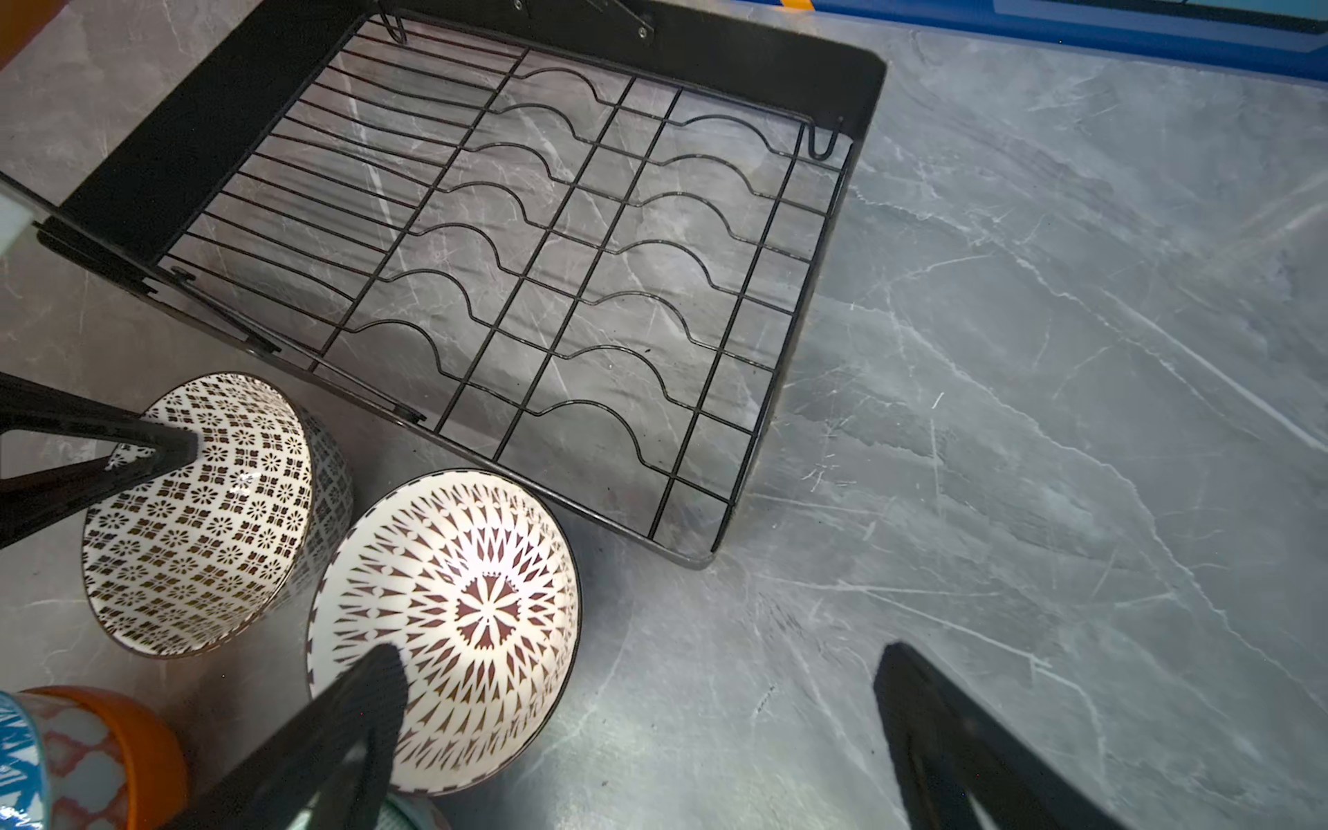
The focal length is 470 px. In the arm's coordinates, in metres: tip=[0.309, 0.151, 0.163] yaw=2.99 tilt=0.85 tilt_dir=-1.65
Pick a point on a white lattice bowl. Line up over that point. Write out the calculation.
White lattice bowl: pixel (445, 624)
Going straight down, the gripper lands at: (667, 625)
Error right in the picture ≈ -0.110 m
Error up in the picture ≈ 0.001 m
Picture right, in the arm's axes = (cos(yaw), sin(yaw)) = (cos(2.99), sin(2.99)) = (-0.989, 0.151)
Picture up, in the arm's axes = (-sin(yaw), cos(yaw)) = (-0.151, -0.989)
Move = error right × picture right + error up × picture up = -0.110 × (-0.989, 0.151) + 0.001 × (-0.151, -0.989) = (0.109, -0.018) m
New position = tip + move = (0.309, 0.151) + (0.109, -0.018) = (0.418, 0.133) m
Length of the move = √(0.109² + (-0.018)²) = 0.110 m
Lined up before the move (within 0.02 m)? 0.110 ≥ 0.02, so no
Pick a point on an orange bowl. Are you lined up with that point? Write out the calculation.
Orange bowl: pixel (144, 748)
Going straight down, the gripper lands at: (667, 625)
Error right in the picture ≈ -0.215 m
Error up in the picture ≈ -0.041 m
Picture right, in the arm's axes = (cos(yaw), sin(yaw)) = (cos(2.99), sin(2.99)) = (-0.989, 0.151)
Picture up, in the arm's axes = (-sin(yaw), cos(yaw)) = (-0.151, -0.989)
Move = error right × picture right + error up × picture up = -0.215 × (-0.989, 0.151) + (-0.041) × (-0.151, -0.989) = (0.219, 0.008) m
New position = tip + move = (0.309, 0.151) + (0.219, 0.008) = (0.528, 0.159) m
Length of the move = √(0.219² + 0.008²) = 0.219 m
Lined up (within 0.02 m)? 0.219 ≥ 0.02, so no
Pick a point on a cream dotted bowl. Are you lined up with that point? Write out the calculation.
Cream dotted bowl: pixel (194, 517)
Going straight down, the gripper lands at: (667, 625)
Error right in the picture ≈ -0.240 m
Error up in the picture ≈ 0.049 m
Picture right, in the arm's axes = (cos(yaw), sin(yaw)) = (cos(2.99), sin(2.99)) = (-0.989, 0.151)
Picture up, in the arm's axes = (-sin(yaw), cos(yaw)) = (-0.151, -0.989)
Move = error right × picture right + error up × picture up = -0.240 × (-0.989, 0.151) + 0.049 × (-0.151, -0.989) = (0.230, -0.085) m
New position = tip + move = (0.309, 0.151) + (0.230, -0.085) = (0.539, 0.066) m
Length of the move = √(0.230² + (-0.085)²) = 0.245 m
Lined up (within 0.02 m)? 0.245 ≥ 0.02, so no
